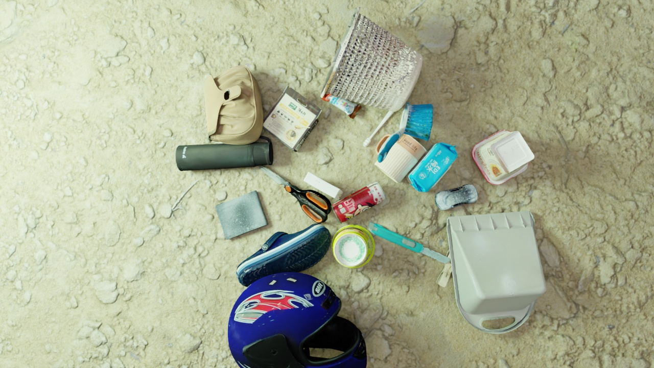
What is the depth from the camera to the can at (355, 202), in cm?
118.1
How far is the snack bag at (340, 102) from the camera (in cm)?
121.2
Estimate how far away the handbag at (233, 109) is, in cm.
119.0
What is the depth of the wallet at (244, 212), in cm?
122.9
